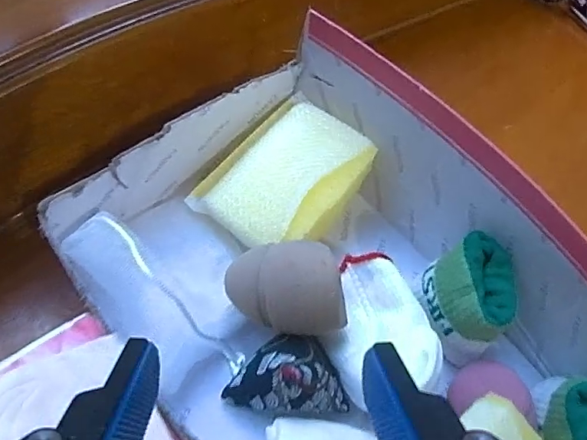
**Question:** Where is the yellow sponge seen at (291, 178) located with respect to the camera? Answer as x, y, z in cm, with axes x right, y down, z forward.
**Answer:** (1.6, -2.4, 23.1)

